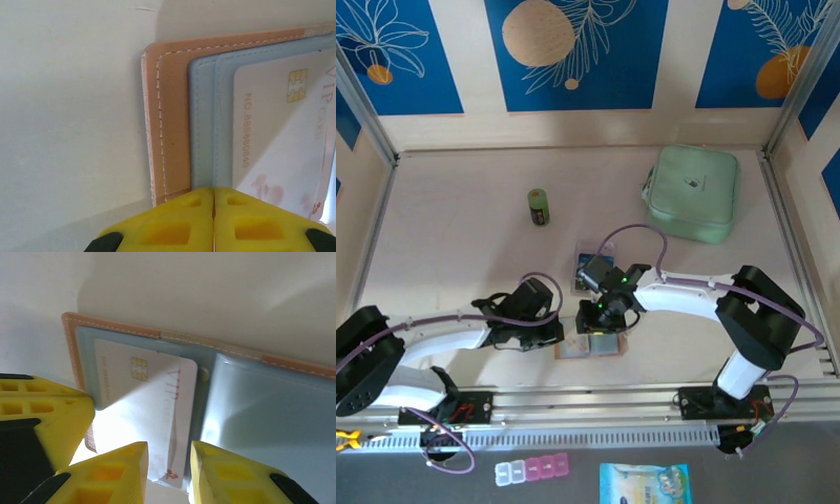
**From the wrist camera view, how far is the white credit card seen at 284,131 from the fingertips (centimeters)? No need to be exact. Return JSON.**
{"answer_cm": 3}

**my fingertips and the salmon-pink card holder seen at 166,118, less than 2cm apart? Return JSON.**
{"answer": false}

